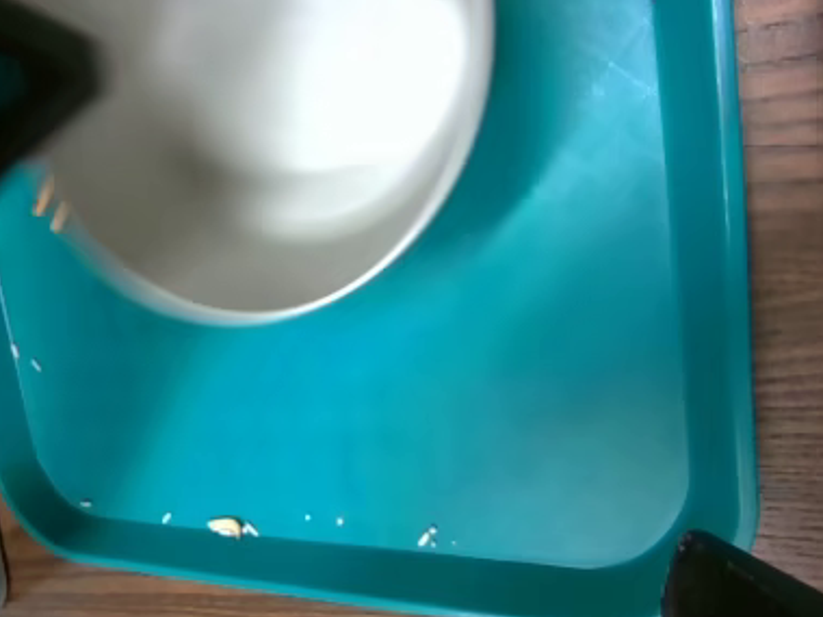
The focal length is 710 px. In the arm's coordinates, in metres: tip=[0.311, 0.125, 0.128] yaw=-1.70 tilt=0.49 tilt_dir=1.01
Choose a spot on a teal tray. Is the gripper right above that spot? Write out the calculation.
Teal tray: at (501, 401)
Spot straight below the gripper: (519, 335)
Gap right in the image ≈ -0.004 m
Gap up in the image ≈ -0.022 m
Image right, in the arm's axes = (cos(yaw), sin(yaw)) = (cos(-1.70), sin(-1.70)) = (-0.129, -0.992)
Image up, in the arm's axes = (-sin(yaw), cos(yaw)) = (0.992, -0.129)
Move = gap right · image right + gap up · image up = -0.004 · (-0.129, -0.992) + (-0.022) · (0.992, -0.129) = (-0.021, 0.007) m
Goal = tip + move = (0.311, 0.125) + (-0.021, 0.007) = (0.290, 0.132) m
Distance to move = √((-0.021)² + 0.007²) = 0.022 m
Lined up (within 0.02 m)? 0.022 ≥ 0.02, so no
